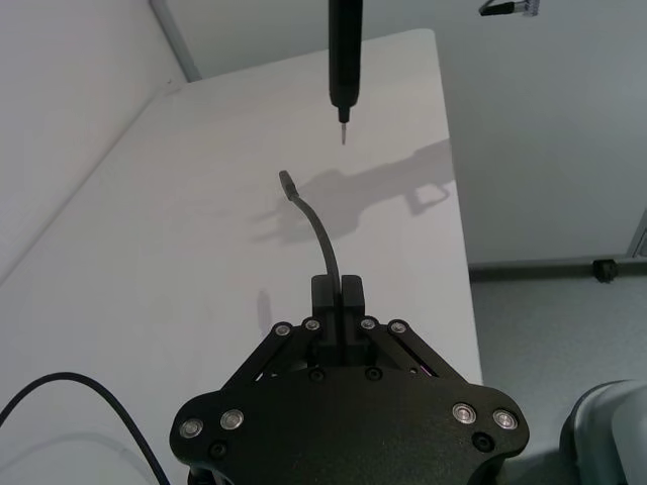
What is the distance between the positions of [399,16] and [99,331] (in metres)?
0.759

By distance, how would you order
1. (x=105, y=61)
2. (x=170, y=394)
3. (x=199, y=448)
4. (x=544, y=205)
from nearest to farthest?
(x=199, y=448) < (x=170, y=394) < (x=105, y=61) < (x=544, y=205)

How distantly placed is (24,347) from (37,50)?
460 mm

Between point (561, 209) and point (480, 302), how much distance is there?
34.6 centimetres

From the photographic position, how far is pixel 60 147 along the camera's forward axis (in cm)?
62.6

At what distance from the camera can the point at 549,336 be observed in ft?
3.528

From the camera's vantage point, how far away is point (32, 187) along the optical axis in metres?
0.586

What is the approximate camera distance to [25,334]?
41.6 centimetres

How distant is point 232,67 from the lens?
0.861 m

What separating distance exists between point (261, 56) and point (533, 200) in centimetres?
76.1

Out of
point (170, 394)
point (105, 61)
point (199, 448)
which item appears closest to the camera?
point (199, 448)

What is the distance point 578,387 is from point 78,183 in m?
1.170

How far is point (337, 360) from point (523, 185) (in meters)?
1.013

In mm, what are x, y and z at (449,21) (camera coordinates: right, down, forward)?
(250, -440, 779)

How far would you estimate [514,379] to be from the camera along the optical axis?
101.2 centimetres

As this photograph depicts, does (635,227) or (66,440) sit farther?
(635,227)

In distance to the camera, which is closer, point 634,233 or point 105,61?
point 105,61

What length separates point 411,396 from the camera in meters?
0.112

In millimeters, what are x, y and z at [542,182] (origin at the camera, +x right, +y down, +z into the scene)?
(551, -155, 991)

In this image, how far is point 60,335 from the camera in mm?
404

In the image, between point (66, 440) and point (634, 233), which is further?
point (634, 233)

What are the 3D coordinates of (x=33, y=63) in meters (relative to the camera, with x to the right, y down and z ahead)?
(-0.432, -0.271, 0.589)

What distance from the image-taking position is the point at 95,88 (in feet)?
2.275
